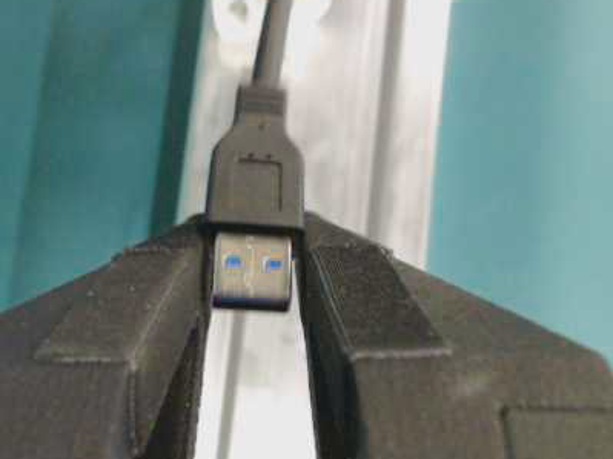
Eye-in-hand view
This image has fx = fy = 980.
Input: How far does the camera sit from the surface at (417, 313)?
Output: 10.1 centimeters
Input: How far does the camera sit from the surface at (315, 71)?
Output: 25.1 centimeters
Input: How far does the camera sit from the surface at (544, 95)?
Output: 26.7 centimeters
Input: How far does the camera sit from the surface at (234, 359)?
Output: 24.2 centimeters
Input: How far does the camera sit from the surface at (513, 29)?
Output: 26.9 centimeters
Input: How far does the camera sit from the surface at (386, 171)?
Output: 25.0 centimeters
